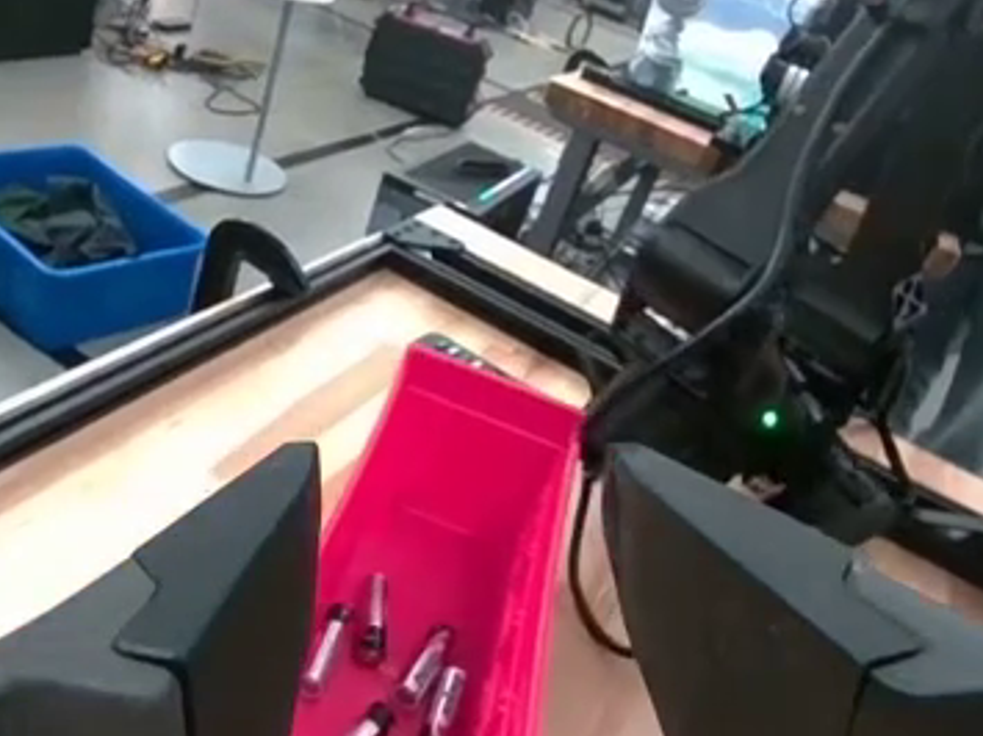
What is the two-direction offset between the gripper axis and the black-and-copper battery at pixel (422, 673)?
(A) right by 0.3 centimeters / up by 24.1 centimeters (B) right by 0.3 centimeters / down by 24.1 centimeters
(B) right by 0.3 centimeters / down by 24.1 centimeters
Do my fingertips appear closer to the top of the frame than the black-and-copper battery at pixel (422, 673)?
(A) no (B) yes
(B) yes
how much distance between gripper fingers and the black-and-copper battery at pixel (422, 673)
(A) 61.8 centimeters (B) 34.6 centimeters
(B) 34.6 centimeters
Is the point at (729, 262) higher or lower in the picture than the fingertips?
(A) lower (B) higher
(B) higher
